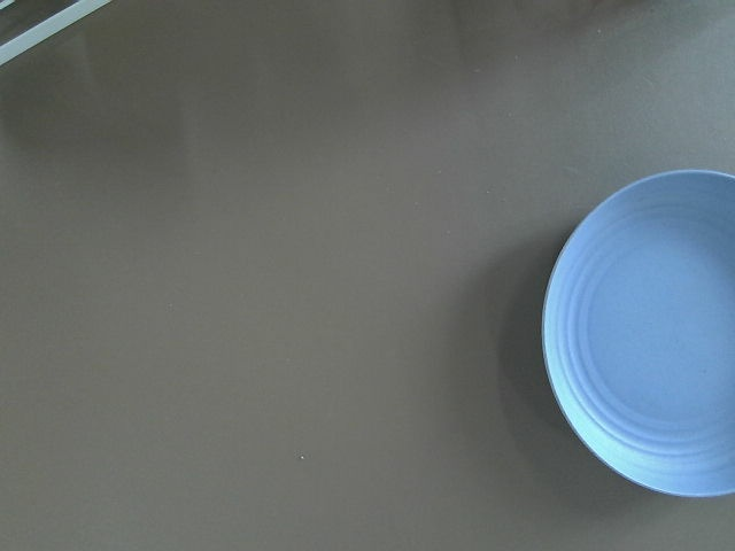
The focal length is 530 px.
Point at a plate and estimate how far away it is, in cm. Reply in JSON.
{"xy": [639, 330], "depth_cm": 38.8}
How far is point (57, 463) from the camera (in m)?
0.353
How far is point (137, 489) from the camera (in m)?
0.357
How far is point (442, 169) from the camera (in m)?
0.386
